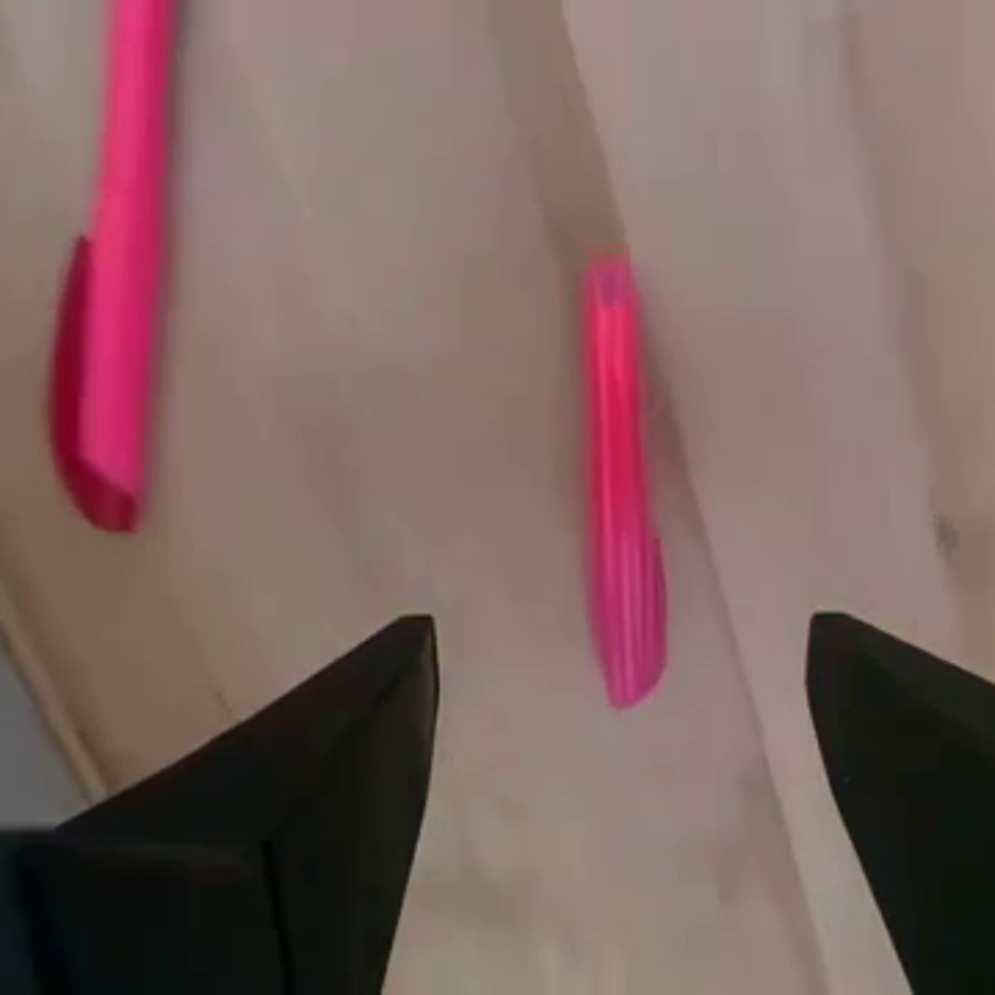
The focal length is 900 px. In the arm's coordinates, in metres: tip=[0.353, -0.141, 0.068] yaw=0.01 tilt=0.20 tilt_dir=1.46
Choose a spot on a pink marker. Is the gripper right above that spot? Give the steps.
Pink marker: pixel (626, 537)
Going straight down, the gripper lands at: (594, 552)
Gap right in the picture ≈ 0.006 m
Gap up in the picture ≈ 0.003 m
Picture right, in the arm's axes = (cos(yaw), sin(yaw)) = (cos(0.01), sin(0.01)) = (1.000, 0.010)
Picture up, in the arm's axes = (-sin(yaw), cos(yaw)) = (-0.010, 1.000)
Move = gap right × picture right + gap up × picture up = 0.006 × (1.000, 0.010) + 0.003 × (-0.010, 1.000) = (0.006, 0.003) m
Goal = tip + move = (0.353, -0.141) + (0.006, 0.003) = (0.359, -0.138) m
Distance to move = √(0.006² + 0.003²) = 0.007 m
Lined up (within 0.02 m)? 0.007 < 0.02, so yes
